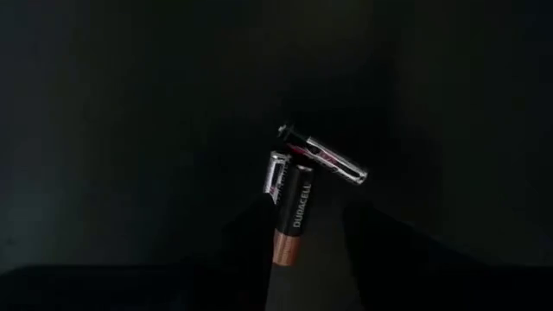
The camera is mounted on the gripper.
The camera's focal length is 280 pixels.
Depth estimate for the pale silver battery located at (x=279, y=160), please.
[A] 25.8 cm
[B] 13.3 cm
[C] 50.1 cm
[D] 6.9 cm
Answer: B
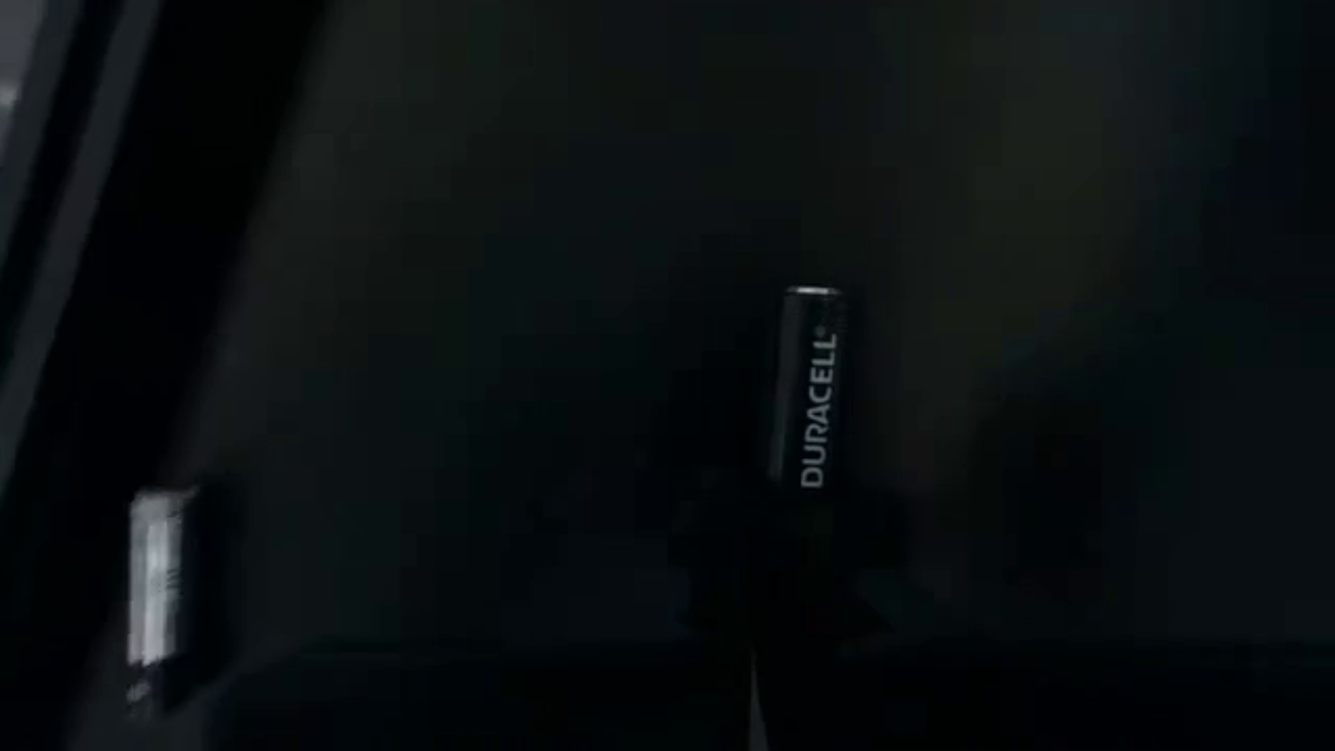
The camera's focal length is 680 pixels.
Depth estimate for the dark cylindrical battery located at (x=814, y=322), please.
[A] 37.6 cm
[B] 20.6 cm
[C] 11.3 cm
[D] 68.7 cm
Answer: C
